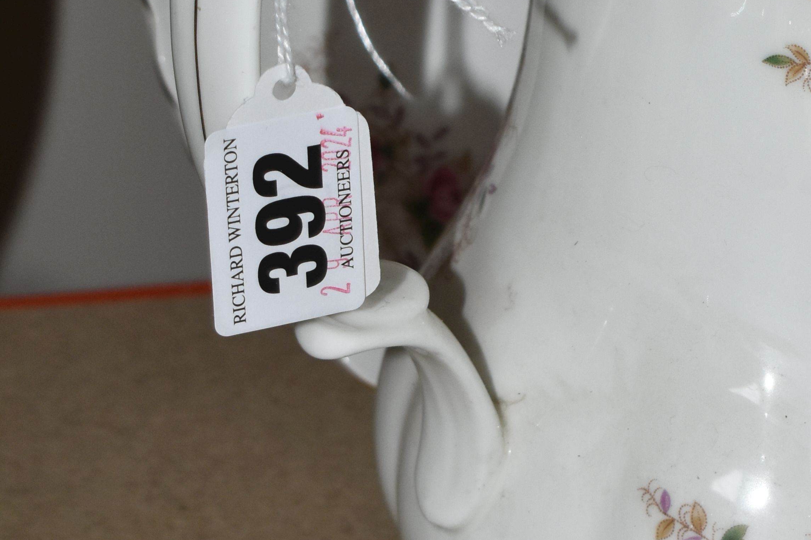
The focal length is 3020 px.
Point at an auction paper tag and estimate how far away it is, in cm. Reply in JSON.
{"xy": [289, 207], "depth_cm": 44.1}
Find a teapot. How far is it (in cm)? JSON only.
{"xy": [767, 47], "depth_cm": 43.8}
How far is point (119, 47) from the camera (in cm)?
67.4
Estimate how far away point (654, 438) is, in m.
0.451
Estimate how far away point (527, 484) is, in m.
0.460
